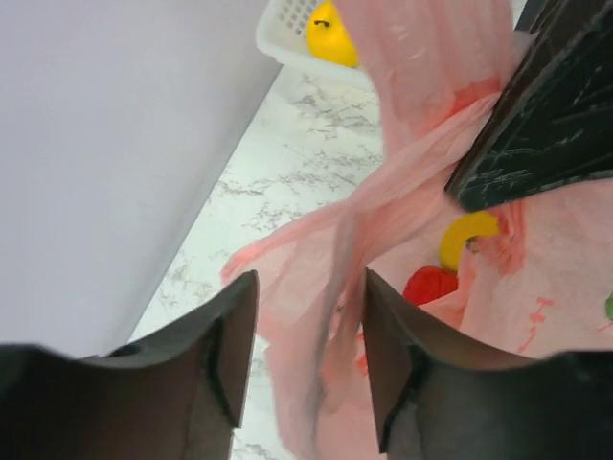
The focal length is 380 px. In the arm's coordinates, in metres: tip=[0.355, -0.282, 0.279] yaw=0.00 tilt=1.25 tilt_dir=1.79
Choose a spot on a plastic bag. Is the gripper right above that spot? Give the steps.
Plastic bag: pixel (439, 59)
Going straight down, the gripper lands at: (466, 319)
Error right in the image ≈ 0.070 m, after correcting for the viewing angle (in raw pixels, the point is left of the landing spot)
Error up in the image ≈ 0.036 m
Image right, in the arm's axes = (cos(yaw), sin(yaw)) = (cos(0.00), sin(0.00)) = (1.000, 0.000)
Image up, in the arm's axes = (-sin(yaw), cos(yaw)) = (0.000, 1.000)
Move = error right × image right + error up × image up = 0.070 × (1.000, 0.000) + 0.036 × (0.000, 1.000) = (0.070, 0.036) m
New position = tip + move = (0.355, -0.282) + (0.070, 0.036) = (0.425, -0.246) m
Distance to move = √(0.070² + 0.036²) = 0.079 m
Lined up (within 0.02 m)? 0.079 ≥ 0.02, so no
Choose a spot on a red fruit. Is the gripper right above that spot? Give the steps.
Red fruit: pixel (426, 280)
Going straight down, the gripper lands at: (466, 319)
Error right in the image ≈ -0.023 m
Error up in the image ≈ 0.035 m
Image right, in the arm's axes = (cos(yaw), sin(yaw)) = (cos(0.00), sin(0.00)) = (1.000, 0.000)
Image up, in the arm's axes = (-sin(yaw), cos(yaw)) = (0.000, 1.000)
Move = error right × image right + error up × image up = -0.023 × (1.000, 0.000) + 0.035 × (0.000, 1.000) = (-0.023, 0.035) m
New position = tip + move = (0.355, -0.282) + (-0.023, 0.035) = (0.332, -0.247) m
Distance to move = √((-0.023)² + 0.035²) = 0.042 m
Lined up (within 0.02 m)? 0.042 ≥ 0.02, so no
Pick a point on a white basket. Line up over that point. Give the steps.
White basket: pixel (280, 35)
Going straight down, the gripper lands at: (466, 319)
Error right in the image ≈ -0.154 m
Error up in the image ≈ 0.344 m
Image right, in the arm's axes = (cos(yaw), sin(yaw)) = (cos(0.00), sin(0.00)) = (1.000, 0.000)
Image up, in the arm's axes = (-sin(yaw), cos(yaw)) = (0.000, 1.000)
Move = error right × image right + error up × image up = -0.154 × (1.000, 0.000) + 0.344 × (0.000, 1.000) = (-0.154, 0.344) m
New position = tip + move = (0.355, -0.282) + (-0.154, 0.344) = (0.201, 0.062) m
Distance to move = √((-0.154)² + 0.344²) = 0.377 m
Already lined up (within 0.02 m)? 0.377 ≥ 0.02, so no
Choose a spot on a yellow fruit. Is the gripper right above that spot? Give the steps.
Yellow fruit: pixel (329, 40)
Going straight down, the gripper lands at: (466, 319)
Error right in the image ≈ -0.094 m
Error up in the image ≈ 0.317 m
Image right, in the arm's axes = (cos(yaw), sin(yaw)) = (cos(0.00), sin(0.00)) = (1.000, 0.000)
Image up, in the arm's axes = (-sin(yaw), cos(yaw)) = (0.000, 1.000)
Move = error right × image right + error up × image up = -0.094 × (1.000, 0.000) + 0.317 × (0.000, 1.000) = (-0.094, 0.317) m
New position = tip + move = (0.355, -0.282) + (-0.094, 0.317) = (0.261, 0.035) m
Distance to move = √((-0.094)² + 0.317²) = 0.331 m
Lined up (within 0.02 m)? 0.331 ≥ 0.02, so no
